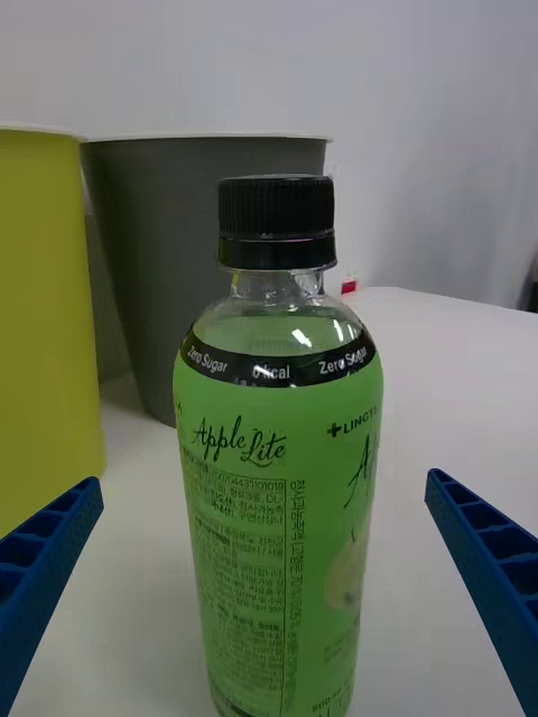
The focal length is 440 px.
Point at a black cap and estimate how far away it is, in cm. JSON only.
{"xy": [263, 220], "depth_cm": 10.3}
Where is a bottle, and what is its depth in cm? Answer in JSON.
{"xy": [279, 407], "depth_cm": 10.5}
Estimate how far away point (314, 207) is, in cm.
10.5
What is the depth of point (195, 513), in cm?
13.4
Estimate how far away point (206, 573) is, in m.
0.141
